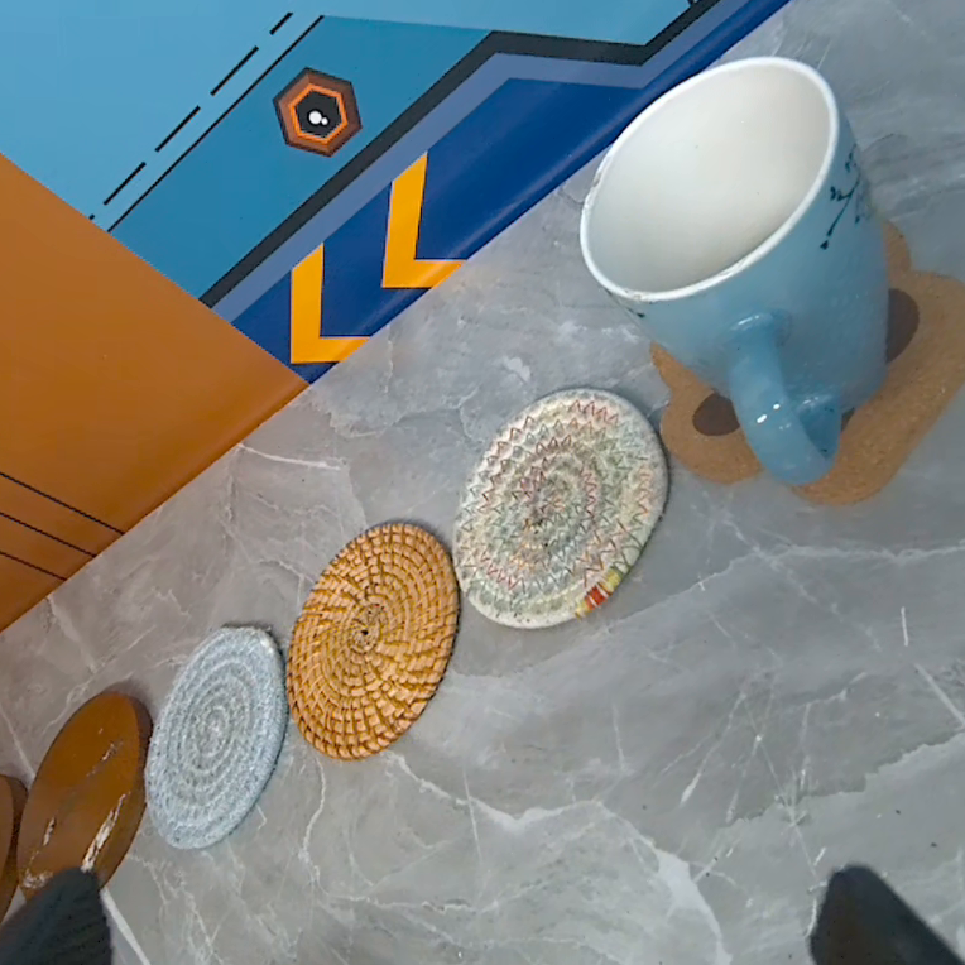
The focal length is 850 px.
distance from camera to the brown disc located at x=379, y=622: 0.407 m.
the light blue cup located at x=724, y=233 len: 0.115 m.
depth reading for the light blue cup located at x=724, y=233: 0.296 m.
dist the light blue cup located at x=724, y=233 to the brown disc located at x=379, y=622: 0.229 m.
